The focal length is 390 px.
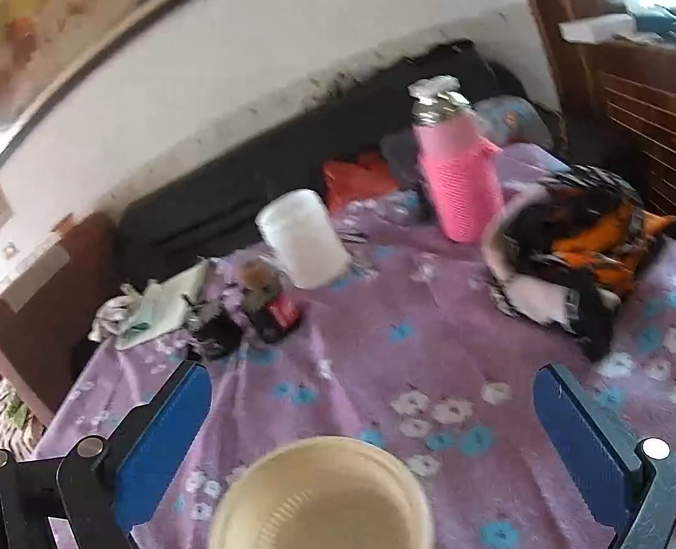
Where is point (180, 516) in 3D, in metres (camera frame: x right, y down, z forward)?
(-0.146, 0.219, 0.281)

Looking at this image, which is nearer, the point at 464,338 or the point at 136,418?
the point at 136,418

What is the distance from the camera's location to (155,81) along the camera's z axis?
4.960 ft

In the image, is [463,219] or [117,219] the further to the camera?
[117,219]

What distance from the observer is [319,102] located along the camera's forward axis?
1.554 meters

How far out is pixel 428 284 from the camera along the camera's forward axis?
0.406 meters

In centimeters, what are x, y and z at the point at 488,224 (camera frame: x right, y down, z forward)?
(16.9, -5.5, 41.3)

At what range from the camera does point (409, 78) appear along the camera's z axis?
4.323ft

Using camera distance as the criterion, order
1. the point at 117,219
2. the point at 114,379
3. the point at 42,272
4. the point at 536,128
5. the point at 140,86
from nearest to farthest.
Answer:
the point at 114,379
the point at 536,128
the point at 42,272
the point at 140,86
the point at 117,219

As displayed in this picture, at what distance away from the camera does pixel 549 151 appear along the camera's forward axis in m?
0.969

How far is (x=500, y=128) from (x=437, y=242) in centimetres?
70.9

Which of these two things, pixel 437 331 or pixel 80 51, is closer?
pixel 437 331

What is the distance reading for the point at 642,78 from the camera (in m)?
0.674

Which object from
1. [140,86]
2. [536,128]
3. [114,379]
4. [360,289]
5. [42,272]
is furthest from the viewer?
[140,86]

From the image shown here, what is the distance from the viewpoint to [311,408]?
13.16 inches

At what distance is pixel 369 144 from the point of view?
1394 mm

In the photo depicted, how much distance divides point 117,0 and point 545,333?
2057mm

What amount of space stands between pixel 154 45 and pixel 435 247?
1.709m

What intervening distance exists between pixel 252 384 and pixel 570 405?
0.363 meters

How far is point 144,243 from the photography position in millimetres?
1667

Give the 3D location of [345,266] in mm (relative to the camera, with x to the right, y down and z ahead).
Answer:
(10, -10, 516)

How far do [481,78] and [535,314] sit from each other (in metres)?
1.289

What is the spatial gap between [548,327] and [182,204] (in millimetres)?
1616
